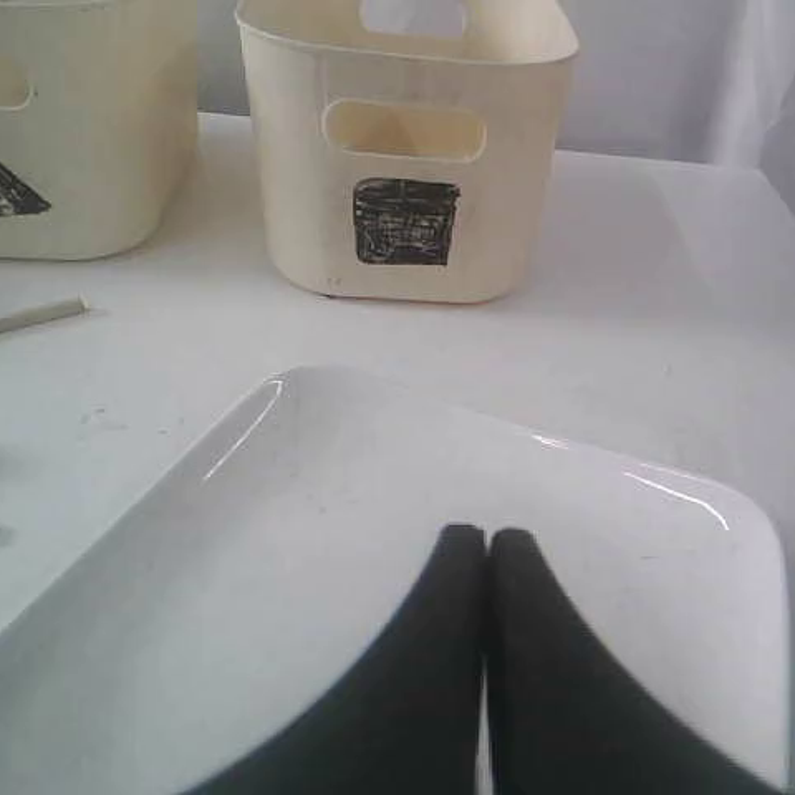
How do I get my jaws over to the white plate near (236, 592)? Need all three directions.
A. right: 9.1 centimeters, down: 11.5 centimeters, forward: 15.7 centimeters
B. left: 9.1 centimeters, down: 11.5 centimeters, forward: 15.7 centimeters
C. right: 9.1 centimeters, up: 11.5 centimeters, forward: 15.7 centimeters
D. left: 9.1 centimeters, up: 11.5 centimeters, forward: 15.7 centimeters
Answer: B
